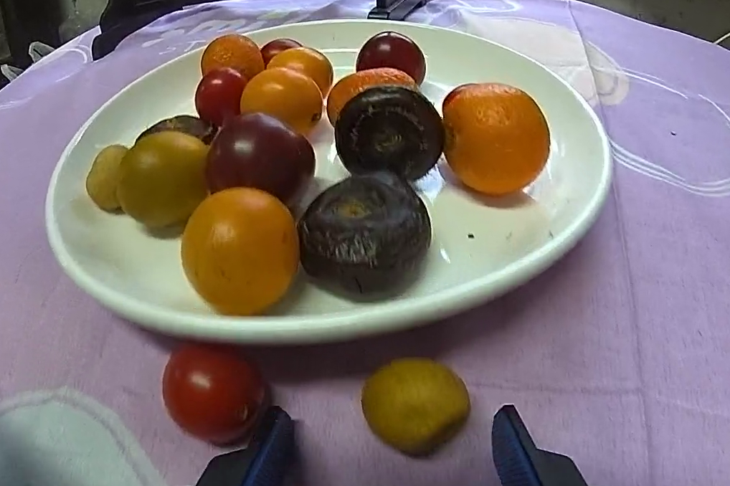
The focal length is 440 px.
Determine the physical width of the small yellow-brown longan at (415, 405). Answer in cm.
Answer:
2.6 cm
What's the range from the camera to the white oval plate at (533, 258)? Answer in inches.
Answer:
4.5 in
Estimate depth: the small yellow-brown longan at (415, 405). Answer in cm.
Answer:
10.6 cm
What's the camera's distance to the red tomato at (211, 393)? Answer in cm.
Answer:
10.7 cm
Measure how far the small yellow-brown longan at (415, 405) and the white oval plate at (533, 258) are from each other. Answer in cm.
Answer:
5.0 cm
